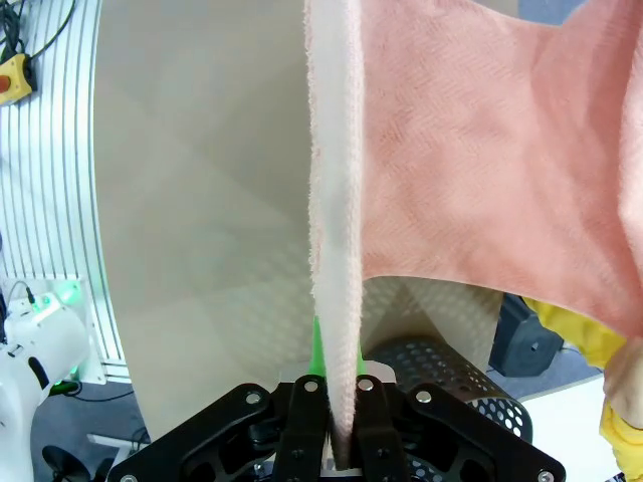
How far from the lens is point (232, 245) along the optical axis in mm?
464

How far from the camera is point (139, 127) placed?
1.344 feet

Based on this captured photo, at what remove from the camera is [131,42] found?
1.235 ft

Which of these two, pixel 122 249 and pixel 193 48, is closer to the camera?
pixel 193 48

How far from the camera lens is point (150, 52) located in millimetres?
384

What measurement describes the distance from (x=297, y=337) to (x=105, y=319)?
41.1cm

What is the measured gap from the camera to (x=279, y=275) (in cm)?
48.1

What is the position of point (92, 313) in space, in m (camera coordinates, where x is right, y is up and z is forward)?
(-0.458, -0.133, 0.616)

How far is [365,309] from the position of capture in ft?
1.66

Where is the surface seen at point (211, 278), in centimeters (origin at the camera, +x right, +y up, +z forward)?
(-15.0, -4.2, 47.3)

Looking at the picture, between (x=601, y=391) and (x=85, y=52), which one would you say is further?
(x=601, y=391)

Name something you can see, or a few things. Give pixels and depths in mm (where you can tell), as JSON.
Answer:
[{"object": "towel", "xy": [472, 151]}, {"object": "basket", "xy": [442, 367], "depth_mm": 417}]

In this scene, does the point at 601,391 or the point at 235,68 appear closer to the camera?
the point at 235,68

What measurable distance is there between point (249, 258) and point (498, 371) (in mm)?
1098

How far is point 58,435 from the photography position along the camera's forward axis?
1652 mm

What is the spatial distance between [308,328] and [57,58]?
2.179 feet

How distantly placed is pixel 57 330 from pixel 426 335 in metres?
0.65

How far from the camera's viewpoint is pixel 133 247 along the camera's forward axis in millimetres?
451
